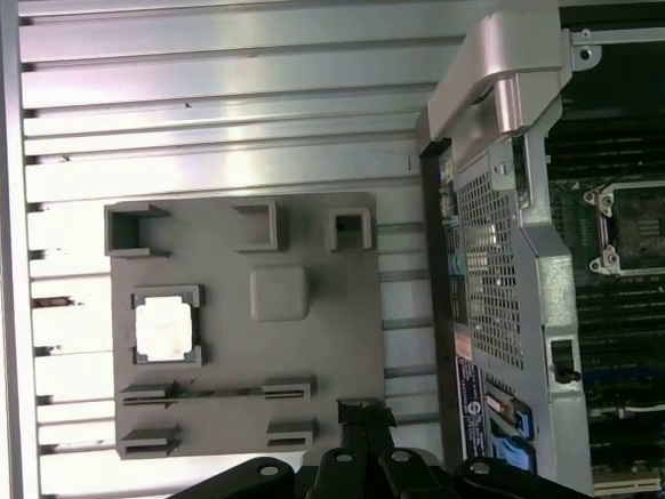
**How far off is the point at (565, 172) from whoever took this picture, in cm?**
36.2

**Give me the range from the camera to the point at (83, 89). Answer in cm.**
38.1

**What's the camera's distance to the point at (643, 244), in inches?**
14.1

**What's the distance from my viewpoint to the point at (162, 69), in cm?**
38.3

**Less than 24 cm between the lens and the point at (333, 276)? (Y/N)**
N

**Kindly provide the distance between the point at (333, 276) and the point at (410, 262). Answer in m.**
0.066

